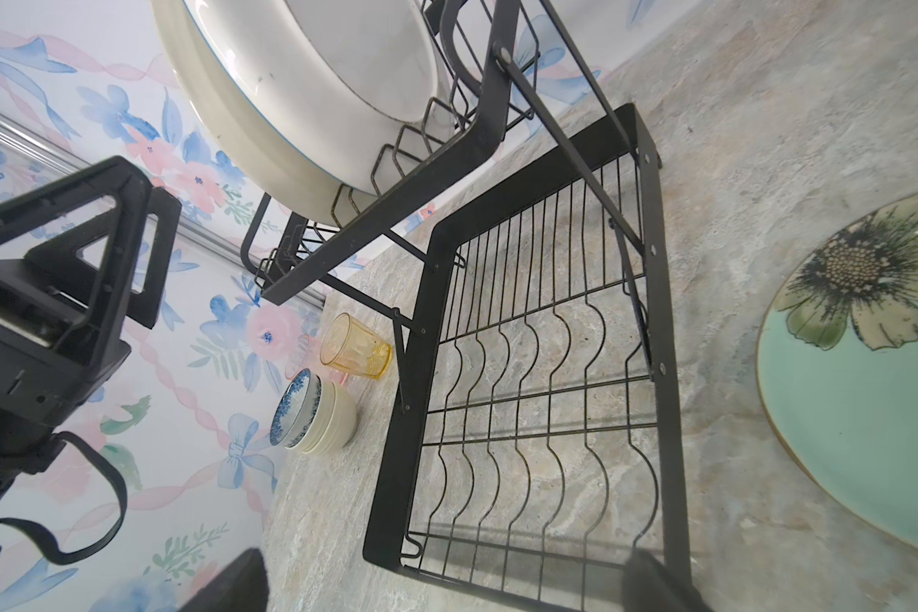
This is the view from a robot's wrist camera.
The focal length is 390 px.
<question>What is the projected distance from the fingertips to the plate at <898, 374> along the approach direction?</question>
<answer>127 mm in the pointing direction.</answer>
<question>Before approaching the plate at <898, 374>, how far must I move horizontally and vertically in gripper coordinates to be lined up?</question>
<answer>It's 259 mm to the right and 25 mm down.</answer>
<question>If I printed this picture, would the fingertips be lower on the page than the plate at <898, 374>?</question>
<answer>Yes.</answer>
